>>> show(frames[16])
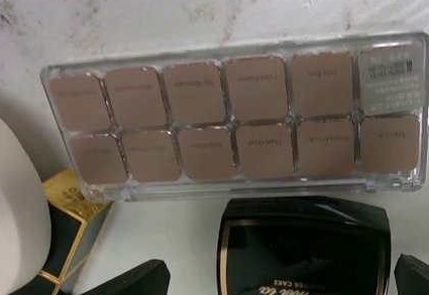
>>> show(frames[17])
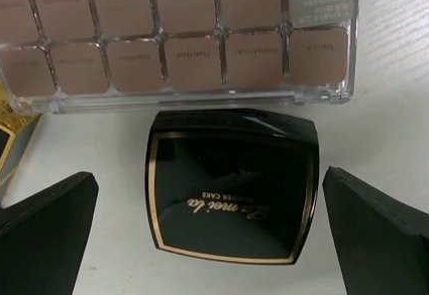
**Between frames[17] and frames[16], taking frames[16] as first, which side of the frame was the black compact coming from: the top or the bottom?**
the bottom

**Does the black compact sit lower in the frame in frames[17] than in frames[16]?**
no

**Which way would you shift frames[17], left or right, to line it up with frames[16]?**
right

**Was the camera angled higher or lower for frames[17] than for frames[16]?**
lower

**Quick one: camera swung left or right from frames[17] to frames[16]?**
left

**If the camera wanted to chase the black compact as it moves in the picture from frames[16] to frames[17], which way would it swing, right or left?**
left

